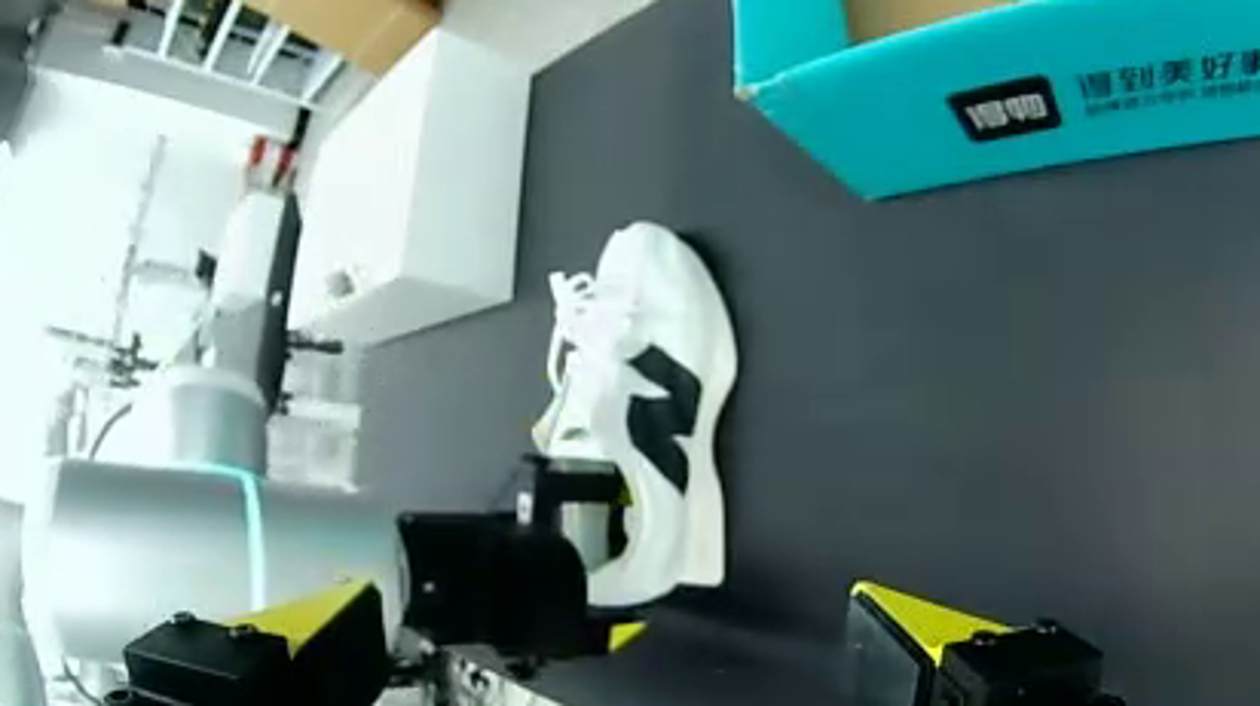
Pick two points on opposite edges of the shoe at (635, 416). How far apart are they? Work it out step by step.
Physical size ≈ 12.1 cm
Endpoints: (550, 411), (718, 421)
Apparent size = √((718 − 550)² + (421 − 411)²) = 168 px
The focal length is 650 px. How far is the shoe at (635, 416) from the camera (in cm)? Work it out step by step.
Distance from the camera = focal length × physical size / apparent size = 650 × 12.1 / 168 = 46.8 cm
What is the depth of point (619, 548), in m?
0.444
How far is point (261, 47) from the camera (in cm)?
402.6
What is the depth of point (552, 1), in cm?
226.5
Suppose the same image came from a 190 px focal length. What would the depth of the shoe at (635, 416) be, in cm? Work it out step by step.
Distance from the camera = focal length × physical size / apparent size = 190 × 12.1 / 168 = 13.7 cm
